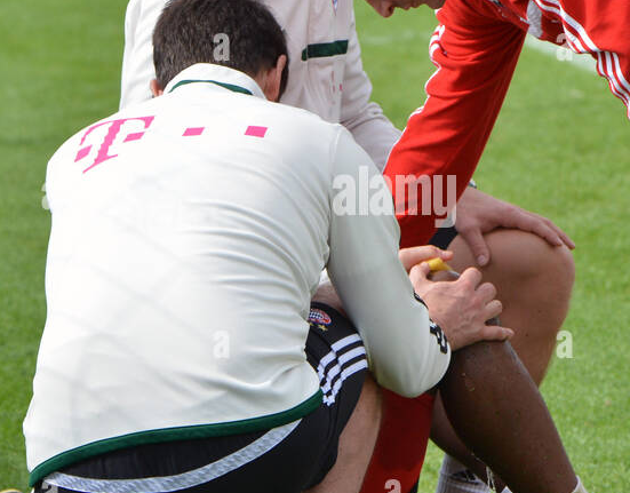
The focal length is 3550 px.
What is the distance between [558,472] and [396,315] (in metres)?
0.80

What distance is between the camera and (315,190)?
6.52m

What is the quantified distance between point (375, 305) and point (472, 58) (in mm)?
1331

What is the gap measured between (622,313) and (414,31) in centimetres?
1174

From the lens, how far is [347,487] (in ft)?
23.0

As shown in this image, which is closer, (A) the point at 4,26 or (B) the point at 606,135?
(B) the point at 606,135

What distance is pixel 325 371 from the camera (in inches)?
267

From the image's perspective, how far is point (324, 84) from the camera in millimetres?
8830

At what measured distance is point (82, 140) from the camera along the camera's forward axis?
6813 mm

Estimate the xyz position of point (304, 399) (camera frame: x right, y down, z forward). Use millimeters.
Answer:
(-19, 279, 6459)

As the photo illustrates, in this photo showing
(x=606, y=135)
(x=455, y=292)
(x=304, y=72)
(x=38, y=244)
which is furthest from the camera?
(x=606, y=135)

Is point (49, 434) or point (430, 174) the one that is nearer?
point (49, 434)

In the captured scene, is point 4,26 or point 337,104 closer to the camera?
point 337,104

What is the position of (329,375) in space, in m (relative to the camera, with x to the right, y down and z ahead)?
(0.03, 0.25, 6.79)

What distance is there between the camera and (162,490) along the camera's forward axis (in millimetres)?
6273

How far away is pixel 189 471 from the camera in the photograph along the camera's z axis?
6260 mm

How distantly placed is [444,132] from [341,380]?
1303 millimetres

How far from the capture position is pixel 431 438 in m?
8.11

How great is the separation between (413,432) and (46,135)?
11889 millimetres

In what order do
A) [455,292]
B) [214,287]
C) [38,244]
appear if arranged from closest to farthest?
[214,287], [455,292], [38,244]

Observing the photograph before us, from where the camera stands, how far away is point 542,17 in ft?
22.7

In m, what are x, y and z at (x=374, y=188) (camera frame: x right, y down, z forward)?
(0.11, -0.11, 6.74)

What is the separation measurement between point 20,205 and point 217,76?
9.86m
